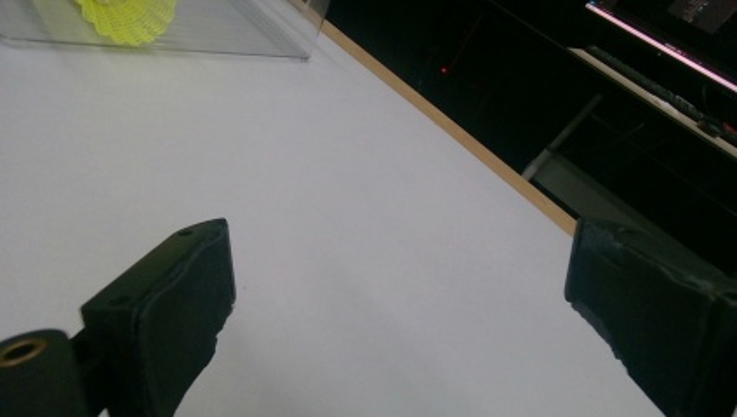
[request] Please tell me the depth of the surface at (x=245, y=155) as seen from the camera. Answer in mm.
[reply] 253
[request] Does the surface at (x=169, y=190) lie beyond 100 mm of the camera?
[reply] yes
[request] Estimate the real-world distance between the surface at (x=105, y=185) and the surface at (x=240, y=165). Answer in mm.
[reply] 76
